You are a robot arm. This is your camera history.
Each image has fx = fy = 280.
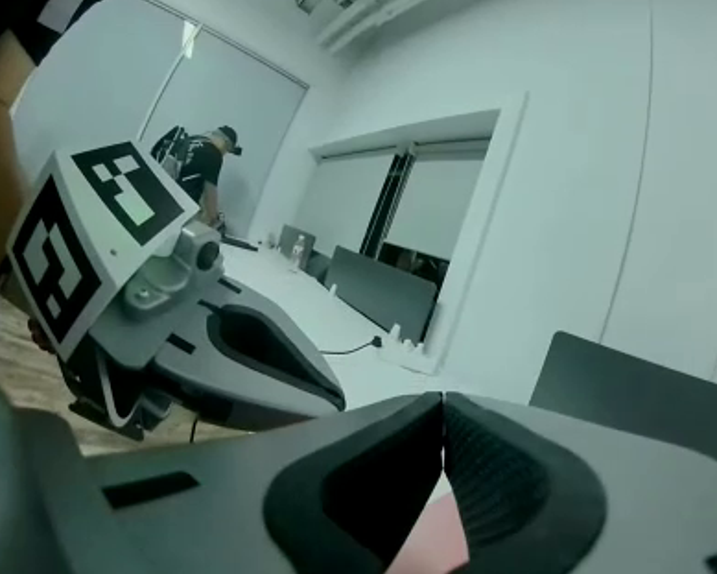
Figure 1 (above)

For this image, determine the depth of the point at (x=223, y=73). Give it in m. It's about 1.99m away.
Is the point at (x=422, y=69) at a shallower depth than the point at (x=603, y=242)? No
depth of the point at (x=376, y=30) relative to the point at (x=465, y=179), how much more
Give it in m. Roughly 0.99m.
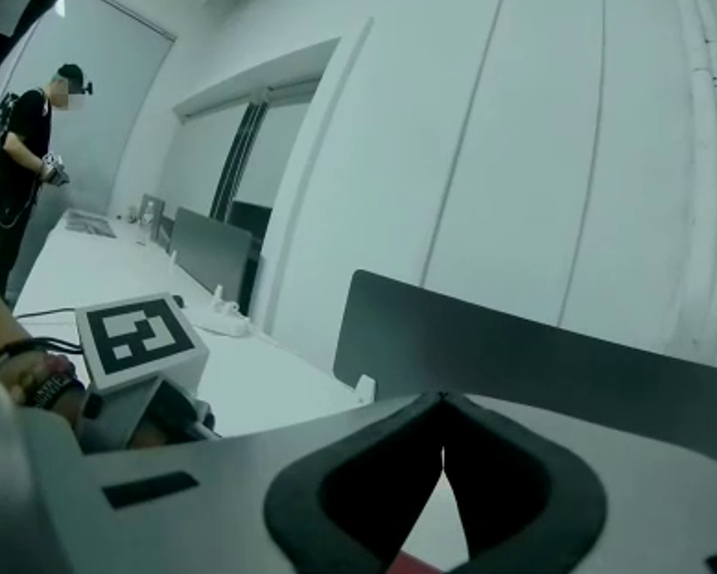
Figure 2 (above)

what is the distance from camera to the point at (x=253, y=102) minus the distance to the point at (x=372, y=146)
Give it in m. 0.70m farther.
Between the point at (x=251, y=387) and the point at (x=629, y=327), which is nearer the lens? Looks like the point at (x=629, y=327).
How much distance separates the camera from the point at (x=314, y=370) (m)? It's 0.65m away.
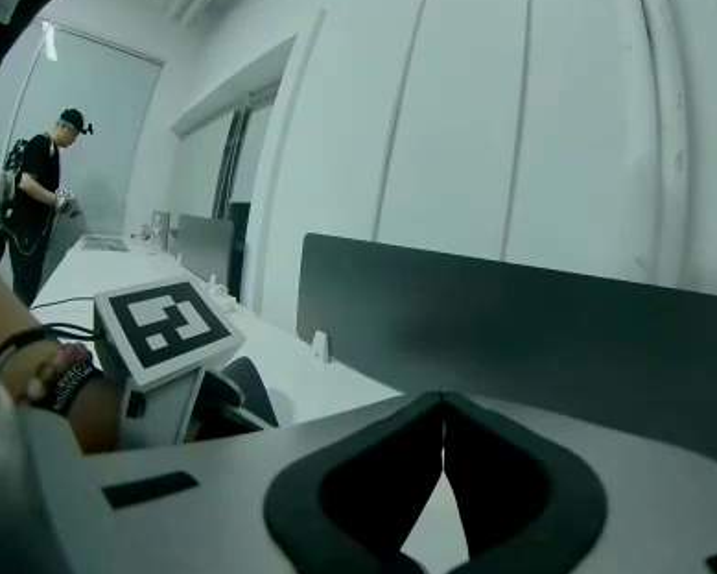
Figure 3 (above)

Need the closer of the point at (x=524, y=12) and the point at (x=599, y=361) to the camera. The point at (x=599, y=361) is closer.
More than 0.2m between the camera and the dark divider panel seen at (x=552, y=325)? Yes
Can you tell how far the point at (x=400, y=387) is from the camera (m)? Looks like 0.46m.
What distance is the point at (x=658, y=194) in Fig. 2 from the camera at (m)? The depth is 0.30m.
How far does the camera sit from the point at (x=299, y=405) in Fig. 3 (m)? Roughly 0.43m from the viewpoint.
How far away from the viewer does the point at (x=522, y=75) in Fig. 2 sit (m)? The point at (x=522, y=75) in Fig. 2 sits about 0.45m away.
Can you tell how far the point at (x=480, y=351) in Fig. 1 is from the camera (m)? About 0.84m.
